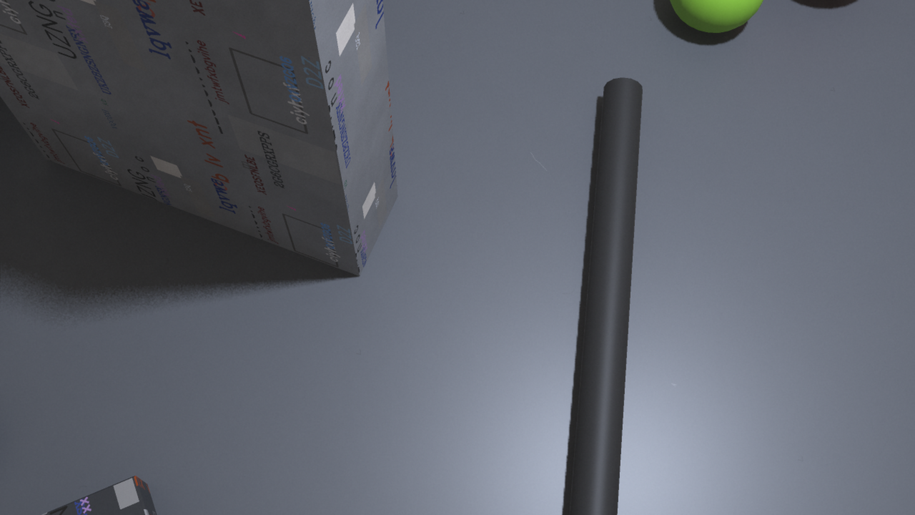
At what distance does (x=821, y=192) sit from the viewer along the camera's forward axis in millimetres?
587

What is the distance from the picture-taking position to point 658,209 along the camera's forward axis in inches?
22.79

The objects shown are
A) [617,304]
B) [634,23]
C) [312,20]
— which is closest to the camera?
[312,20]

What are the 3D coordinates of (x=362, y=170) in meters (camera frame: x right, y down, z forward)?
(-0.049, -0.045, 0.480)

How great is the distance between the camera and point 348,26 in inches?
15.08

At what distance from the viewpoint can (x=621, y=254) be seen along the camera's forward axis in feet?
1.764

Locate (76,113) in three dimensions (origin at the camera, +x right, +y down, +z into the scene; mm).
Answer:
(-205, -78, 502)

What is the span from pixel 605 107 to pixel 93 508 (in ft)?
1.226

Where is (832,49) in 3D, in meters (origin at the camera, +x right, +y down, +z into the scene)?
(0.255, -0.141, 0.634)

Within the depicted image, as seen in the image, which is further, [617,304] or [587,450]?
[617,304]

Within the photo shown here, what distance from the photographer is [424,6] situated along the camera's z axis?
2.106 ft

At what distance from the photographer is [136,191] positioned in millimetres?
573

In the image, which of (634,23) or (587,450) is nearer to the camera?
(587,450)

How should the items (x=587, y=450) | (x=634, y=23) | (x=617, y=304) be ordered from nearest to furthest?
(x=587, y=450) → (x=617, y=304) → (x=634, y=23)

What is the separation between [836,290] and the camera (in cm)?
55.8

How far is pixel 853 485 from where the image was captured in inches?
20.06

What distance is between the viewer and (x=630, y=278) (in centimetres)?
53.9

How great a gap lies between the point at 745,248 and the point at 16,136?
0.462 m

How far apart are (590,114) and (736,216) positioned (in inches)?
4.48

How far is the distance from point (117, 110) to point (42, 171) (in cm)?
13.4

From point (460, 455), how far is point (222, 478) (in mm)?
129

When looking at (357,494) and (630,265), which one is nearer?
(357,494)

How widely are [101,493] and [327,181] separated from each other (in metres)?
0.197
